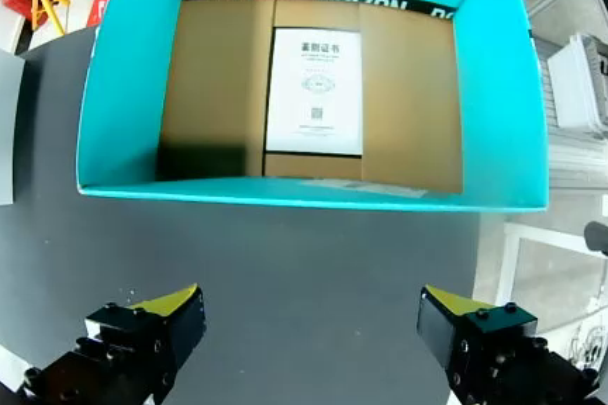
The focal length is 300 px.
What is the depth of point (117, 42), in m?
0.219
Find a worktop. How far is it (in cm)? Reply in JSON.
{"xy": [313, 263], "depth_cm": 35.0}
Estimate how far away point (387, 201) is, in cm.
19.9
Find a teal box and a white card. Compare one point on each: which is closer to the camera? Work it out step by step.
Teal box: pixel (123, 51), depth ≈ 23.2 cm
White card: pixel (315, 89), depth ≈ 35.0 cm
Depths: 23.2 < 35.0
Closer: teal box
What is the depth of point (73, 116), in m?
0.343
